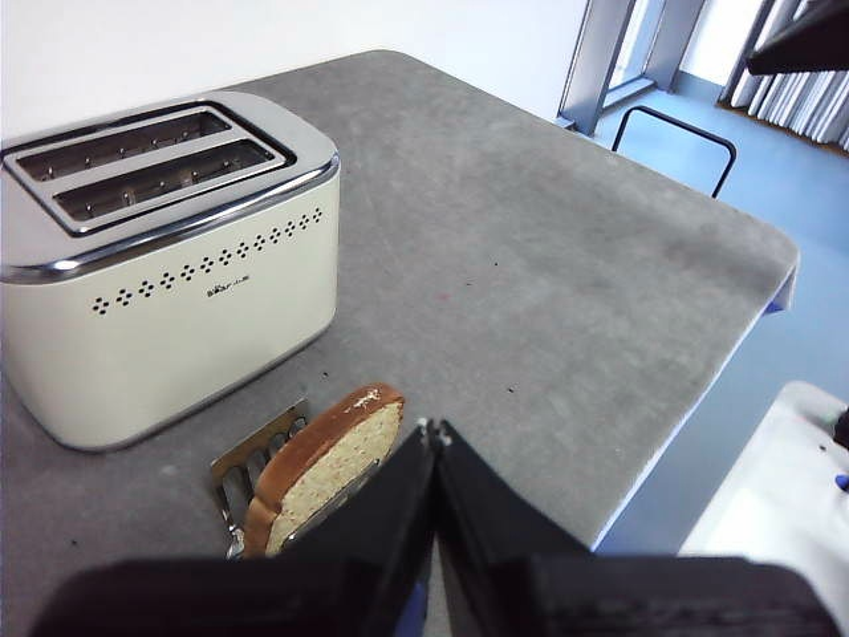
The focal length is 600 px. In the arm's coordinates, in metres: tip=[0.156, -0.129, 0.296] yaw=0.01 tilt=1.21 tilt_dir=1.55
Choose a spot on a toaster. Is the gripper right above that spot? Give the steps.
Toaster: pixel (173, 228)
Going straight down, the gripper lands: below the picture
Gap right in the picture ≈ -0.147 m
Gap up in the picture ≈ 0.224 m
Picture right, in the arm's axes = (cos(yaw), sin(yaw)) = (cos(0.01), sin(0.01)) = (1.000, 0.010)
Picture up, in the arm's axes = (-sin(yaw), cos(yaw)) = (-0.010, 1.000)
Move = gap right · picture right + gap up · picture up = -0.147 · (1.000, 0.010) + 0.224 · (-0.010, 1.000) = (-0.149, 0.223) m
Target = tip + move = (0.156, -0.129) + (-0.149, 0.223) = (0.007, 0.094) m
Distance to move = √((-0.149)² + 0.223²) = 0.268 m
Lined up (within 0.02 m)? 0.268 ≥ 0.02, so no
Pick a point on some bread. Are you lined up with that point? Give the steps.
Bread: pixel (352, 437)
Going straight down, the gripper lands: below the picture
Gap right in the picture ≈ -0.030 m
Gap up in the picture ≈ 0.123 m
Picture right, in the arm's axes = (cos(yaw), sin(yaw)) = (cos(0.01), sin(0.01)) = (1.000, 0.010)
Picture up, in the arm's axes = (-sin(yaw), cos(yaw)) = (-0.010, 1.000)
Move = gap right · picture right + gap up · picture up = -0.030 · (1.000, 0.010) + 0.123 · (-0.010, 1.000) = (-0.031, 0.123) m
Target = tip + move = (0.156, -0.129) + (-0.031, 0.123) = (0.125, -0.006) m
Distance to move = √((-0.031)² + 0.123²) = 0.127 m
Lined up (within 0.02 m)? 0.127 ≥ 0.02, so no
